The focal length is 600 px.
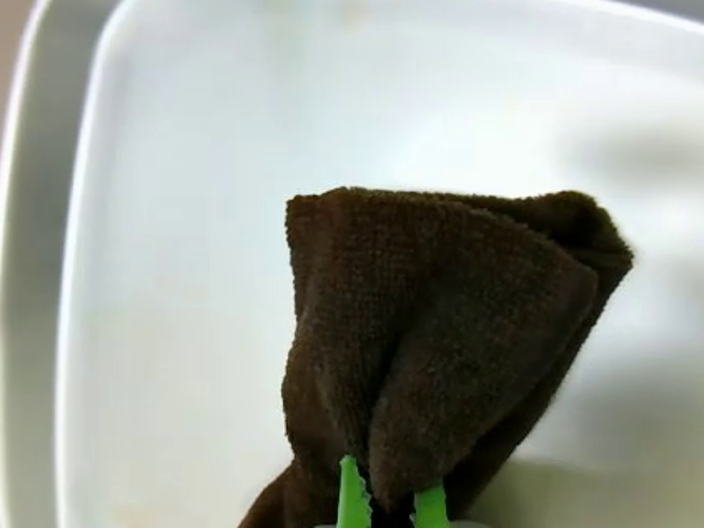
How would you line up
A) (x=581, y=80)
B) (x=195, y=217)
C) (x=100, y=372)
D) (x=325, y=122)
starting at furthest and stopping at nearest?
(x=100, y=372) > (x=195, y=217) > (x=325, y=122) > (x=581, y=80)

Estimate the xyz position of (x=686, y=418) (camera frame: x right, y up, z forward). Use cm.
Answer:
(8.6, -3.9, 13.7)

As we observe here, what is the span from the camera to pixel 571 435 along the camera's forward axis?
150mm

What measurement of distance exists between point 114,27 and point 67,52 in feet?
0.063

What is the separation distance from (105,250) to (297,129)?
88mm

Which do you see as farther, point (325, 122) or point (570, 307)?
point (325, 122)

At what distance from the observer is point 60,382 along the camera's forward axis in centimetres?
22.5

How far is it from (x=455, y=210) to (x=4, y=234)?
6.66 inches

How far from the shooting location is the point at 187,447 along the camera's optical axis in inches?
7.95

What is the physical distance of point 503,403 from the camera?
0.115m

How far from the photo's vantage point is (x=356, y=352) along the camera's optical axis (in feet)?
0.395

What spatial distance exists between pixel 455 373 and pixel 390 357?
1.4 cm

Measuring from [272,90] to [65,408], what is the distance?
15.3 centimetres

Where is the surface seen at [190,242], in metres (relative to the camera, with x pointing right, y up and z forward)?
(-0.053, 0.007, 0.194)

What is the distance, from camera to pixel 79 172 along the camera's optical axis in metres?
0.210

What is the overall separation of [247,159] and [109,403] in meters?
0.109

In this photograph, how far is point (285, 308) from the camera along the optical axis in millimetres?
181

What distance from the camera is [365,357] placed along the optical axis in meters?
0.120

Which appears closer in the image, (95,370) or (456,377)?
(456,377)

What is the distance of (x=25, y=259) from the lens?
206mm

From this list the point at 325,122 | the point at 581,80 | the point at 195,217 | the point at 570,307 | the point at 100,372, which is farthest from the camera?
the point at 100,372

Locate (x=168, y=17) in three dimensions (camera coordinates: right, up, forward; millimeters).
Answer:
(-62, 85, 190)

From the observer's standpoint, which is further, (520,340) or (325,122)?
(325,122)
